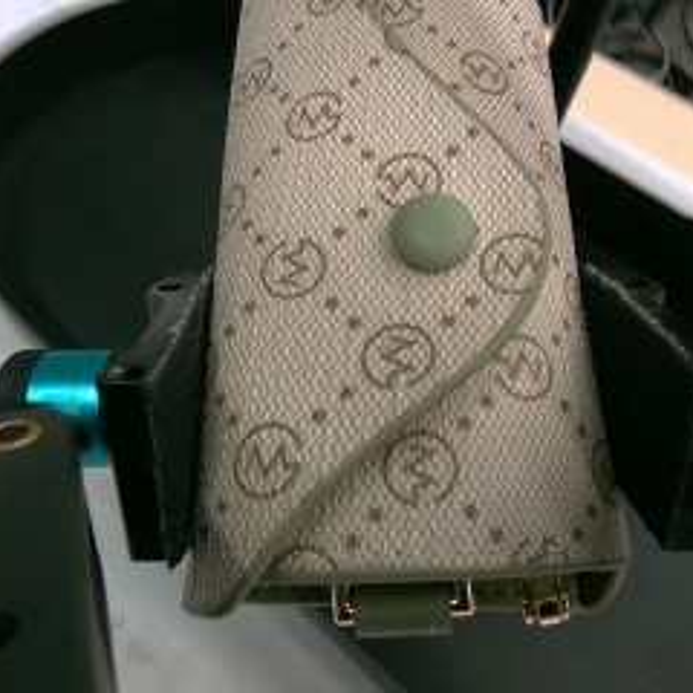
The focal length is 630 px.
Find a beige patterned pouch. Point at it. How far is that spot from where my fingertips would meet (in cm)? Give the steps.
Where the fingertips would meet: at (398, 382), depth ≈ 11.2 cm
Beige patterned pouch: at (411, 495), depth ≈ 8.3 cm
Ahead = object depth − fingertip depth = 8.3 − 11.2 = -2.9 cm
Right of the fingertips ≈ -0.1 cm
Down from the fingertips ≈ 1.3 cm
Straight-line distance = √(ahead² + right² + down²) = √((-2.9)² + (-0.1)² + 1.3²) = 3.2 cm
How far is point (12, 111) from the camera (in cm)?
20.3
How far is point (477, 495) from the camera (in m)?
0.08
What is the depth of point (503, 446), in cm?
8.6
